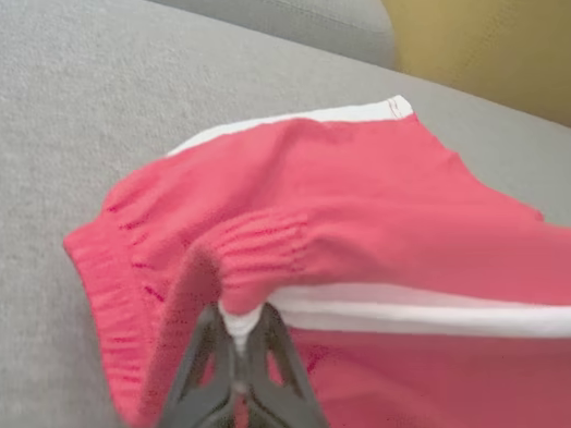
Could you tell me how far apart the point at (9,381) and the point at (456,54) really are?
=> 0.707 m.
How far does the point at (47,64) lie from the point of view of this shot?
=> 0.289 m.
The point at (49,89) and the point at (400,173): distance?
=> 0.209 m.
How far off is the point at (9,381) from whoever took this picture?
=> 0.169 m.
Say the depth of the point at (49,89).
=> 0.274 m.
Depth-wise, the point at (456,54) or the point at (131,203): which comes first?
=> The point at (131,203).
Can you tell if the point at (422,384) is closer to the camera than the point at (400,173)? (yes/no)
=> Yes.
